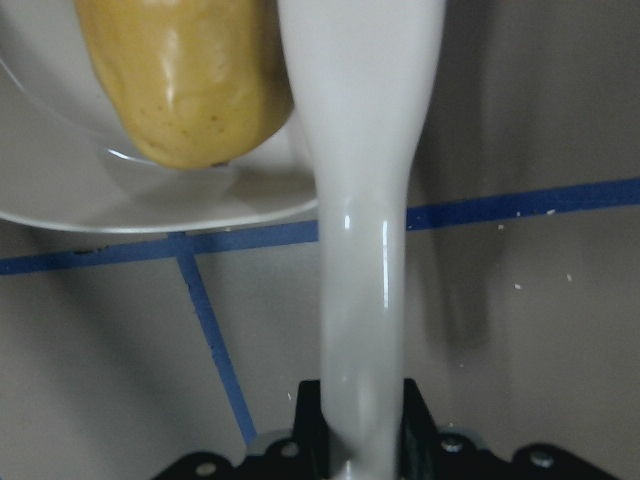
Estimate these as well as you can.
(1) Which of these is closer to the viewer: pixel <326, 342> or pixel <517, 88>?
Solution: Pixel <326, 342>.
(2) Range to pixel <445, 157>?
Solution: Approx. 17.2 centimeters.
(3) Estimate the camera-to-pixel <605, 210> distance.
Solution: Approx. 16.6 centimeters.
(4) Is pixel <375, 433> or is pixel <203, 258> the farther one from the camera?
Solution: Pixel <203, 258>.
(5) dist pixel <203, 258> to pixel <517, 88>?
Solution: Approx. 15.0 centimeters.
